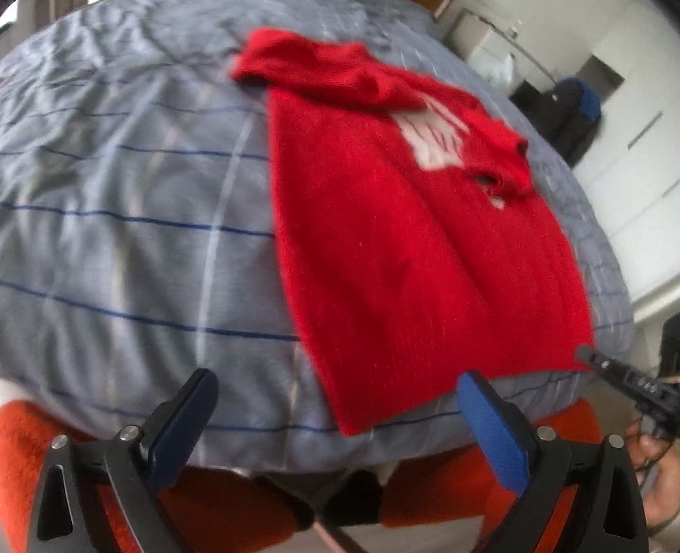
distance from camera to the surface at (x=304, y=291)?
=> approx. 0.144 m
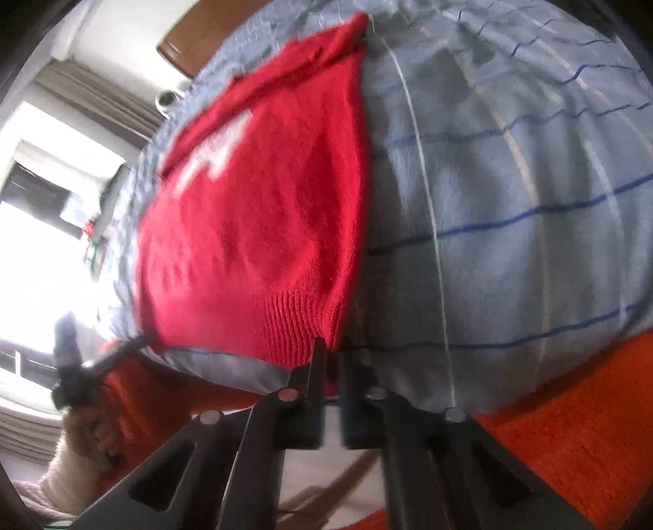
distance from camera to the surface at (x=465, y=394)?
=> approx. 0.102 m
